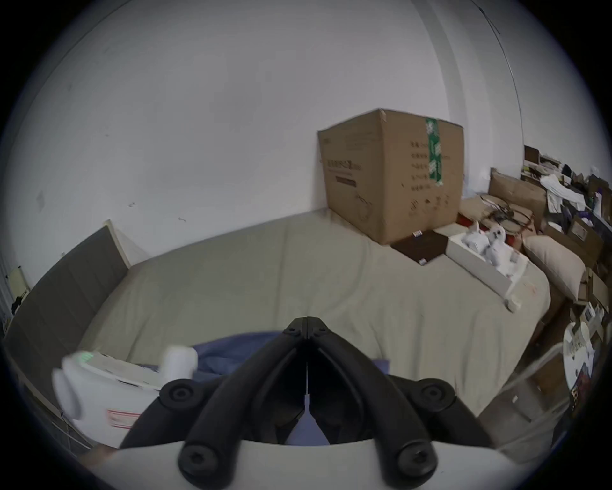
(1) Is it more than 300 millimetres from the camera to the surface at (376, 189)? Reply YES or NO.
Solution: YES
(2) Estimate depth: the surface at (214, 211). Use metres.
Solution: 1.002 metres
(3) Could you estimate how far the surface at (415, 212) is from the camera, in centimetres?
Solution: 62.9 centimetres
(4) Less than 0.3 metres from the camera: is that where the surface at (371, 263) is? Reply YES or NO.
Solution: NO
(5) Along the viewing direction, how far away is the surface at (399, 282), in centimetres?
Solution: 46.7 centimetres
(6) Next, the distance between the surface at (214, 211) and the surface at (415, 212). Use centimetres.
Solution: 106.6 centimetres
